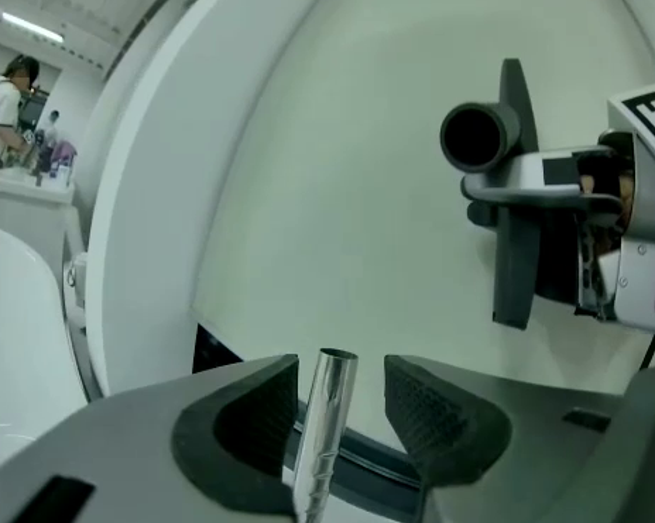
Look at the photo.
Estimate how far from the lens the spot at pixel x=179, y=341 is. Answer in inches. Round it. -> Roughly 14 in.
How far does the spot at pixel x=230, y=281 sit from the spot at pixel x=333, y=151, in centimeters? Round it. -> Roughly 26 cm.
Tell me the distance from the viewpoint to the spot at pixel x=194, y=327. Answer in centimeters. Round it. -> Roughly 36 cm.
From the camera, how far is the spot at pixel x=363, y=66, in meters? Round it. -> Roughly 0.24 m.
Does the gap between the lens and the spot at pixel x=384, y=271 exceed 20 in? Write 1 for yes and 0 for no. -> 0
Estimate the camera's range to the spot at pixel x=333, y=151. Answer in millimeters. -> Roughly 264 mm.
